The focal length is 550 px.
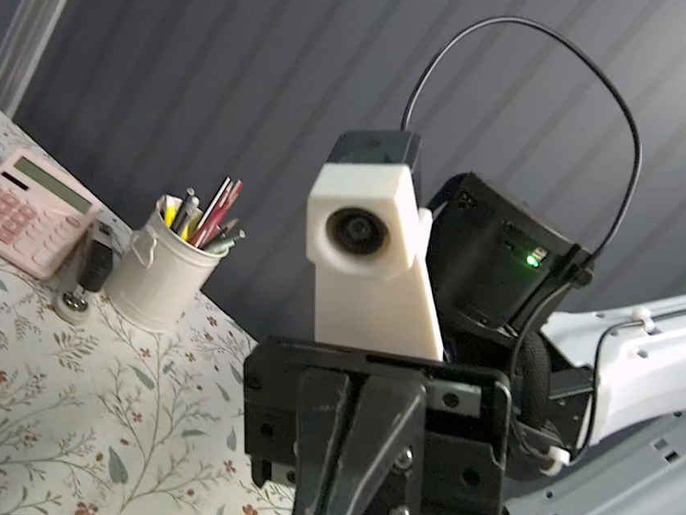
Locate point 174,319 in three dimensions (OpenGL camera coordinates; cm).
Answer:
(-19.5, -6.6, -60.1)

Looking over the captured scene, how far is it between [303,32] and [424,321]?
564mm

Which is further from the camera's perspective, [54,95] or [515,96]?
[54,95]

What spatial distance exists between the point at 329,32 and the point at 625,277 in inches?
17.84

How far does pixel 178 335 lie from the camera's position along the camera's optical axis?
0.621 meters

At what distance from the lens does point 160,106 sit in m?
0.730

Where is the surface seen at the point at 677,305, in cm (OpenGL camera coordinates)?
(21.3, -2.8, -40.8)

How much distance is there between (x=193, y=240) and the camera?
0.584 metres

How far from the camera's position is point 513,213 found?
0.275 metres

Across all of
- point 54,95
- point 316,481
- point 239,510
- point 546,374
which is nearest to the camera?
point 316,481

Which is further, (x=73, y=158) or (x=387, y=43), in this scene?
(x=73, y=158)

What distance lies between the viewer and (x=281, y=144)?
0.728 meters

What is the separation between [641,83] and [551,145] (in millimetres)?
106

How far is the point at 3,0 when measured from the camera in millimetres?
648

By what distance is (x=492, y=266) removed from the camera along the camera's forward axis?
0.900 feet

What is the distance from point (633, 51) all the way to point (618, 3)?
52 mm

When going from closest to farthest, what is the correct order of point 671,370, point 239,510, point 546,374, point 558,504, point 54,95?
point 546,374
point 671,370
point 558,504
point 239,510
point 54,95

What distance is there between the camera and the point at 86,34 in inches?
28.20

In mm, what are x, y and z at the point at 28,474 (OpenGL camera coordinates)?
(-230, -148, -368)

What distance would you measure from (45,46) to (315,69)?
39.8 cm

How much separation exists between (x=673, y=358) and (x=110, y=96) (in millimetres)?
696

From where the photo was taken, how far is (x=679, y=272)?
0.724m
